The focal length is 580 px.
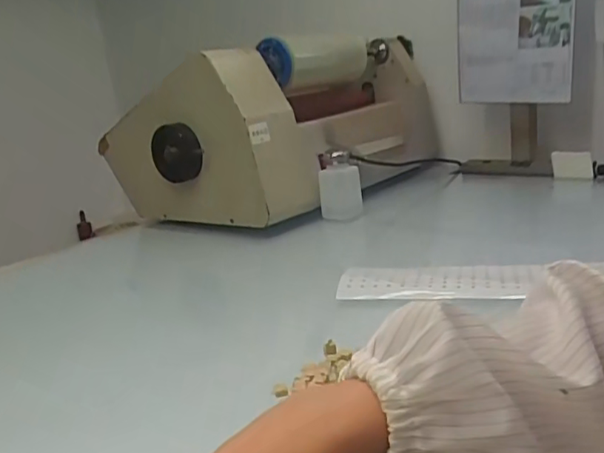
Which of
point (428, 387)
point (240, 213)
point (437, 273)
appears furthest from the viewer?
point (240, 213)

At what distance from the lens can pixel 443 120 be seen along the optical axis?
105.4 centimetres

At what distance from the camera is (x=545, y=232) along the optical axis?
1081 millimetres

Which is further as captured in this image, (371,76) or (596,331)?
(371,76)

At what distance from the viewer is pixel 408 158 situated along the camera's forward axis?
108.5 centimetres

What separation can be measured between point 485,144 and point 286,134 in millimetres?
475

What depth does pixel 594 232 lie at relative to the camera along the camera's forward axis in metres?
1.063

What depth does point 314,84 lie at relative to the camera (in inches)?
37.22

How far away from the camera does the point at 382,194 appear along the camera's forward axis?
1.040 metres

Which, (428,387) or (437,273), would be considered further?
(437,273)

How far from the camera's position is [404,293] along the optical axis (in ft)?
2.021

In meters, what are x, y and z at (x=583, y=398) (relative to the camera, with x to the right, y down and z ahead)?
(0.123, 0.075, 0.251)

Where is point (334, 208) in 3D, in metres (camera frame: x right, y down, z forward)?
(0.052, -0.029, 0.915)

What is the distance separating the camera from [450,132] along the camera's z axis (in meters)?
1.080

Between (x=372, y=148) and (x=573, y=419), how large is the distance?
0.808 metres

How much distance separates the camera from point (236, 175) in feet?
2.844

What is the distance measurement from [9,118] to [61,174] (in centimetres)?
22.6

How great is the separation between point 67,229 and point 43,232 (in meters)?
0.111

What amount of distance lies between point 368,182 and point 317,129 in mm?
187

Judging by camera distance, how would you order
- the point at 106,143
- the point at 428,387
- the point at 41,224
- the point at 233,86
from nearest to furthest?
1. the point at 428,387
2. the point at 233,86
3. the point at 106,143
4. the point at 41,224

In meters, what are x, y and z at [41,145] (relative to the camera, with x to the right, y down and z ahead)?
(-0.803, -0.250, 1.778)

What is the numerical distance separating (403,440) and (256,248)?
0.663m

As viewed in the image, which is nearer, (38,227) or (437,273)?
(437,273)
